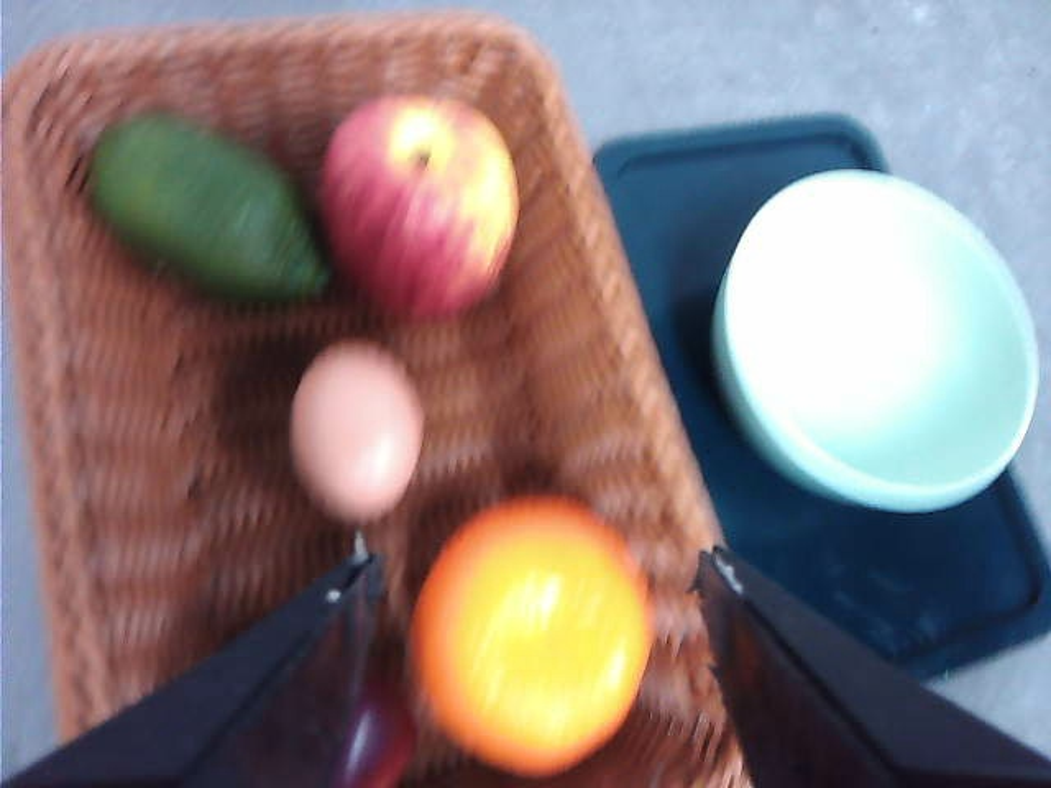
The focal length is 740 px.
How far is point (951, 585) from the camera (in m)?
0.341
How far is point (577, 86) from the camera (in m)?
0.381
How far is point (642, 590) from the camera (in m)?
0.246
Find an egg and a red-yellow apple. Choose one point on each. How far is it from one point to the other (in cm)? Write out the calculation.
Egg: pixel (355, 435), depth ~ 25.2 cm
Red-yellow apple: pixel (417, 176), depth ~ 25.1 cm
Gap in the image plane ~ 9.0 cm
Depth gap = 25.2 - 25.1 = 0.1 cm
Straight-line distance = sqrt(gap in the image plane**2 + depth gap**2) = sqrt(9.0**2 + 0.1**2) = 9.0 cm
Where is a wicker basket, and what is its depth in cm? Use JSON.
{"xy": [176, 524], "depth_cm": 25.7}
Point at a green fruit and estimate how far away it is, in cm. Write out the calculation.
Location: (188, 196)
Edge pixels: (177, 272), (248, 150)
Size in pixels = sqrt((248 - 177)**2 + (272 - 150)**2) = 141 px
Physical size ~ 4.9 cm
Depth = focal length * physical size / size in pixels = 740 * 4.9 / 141 = 25.7 cm
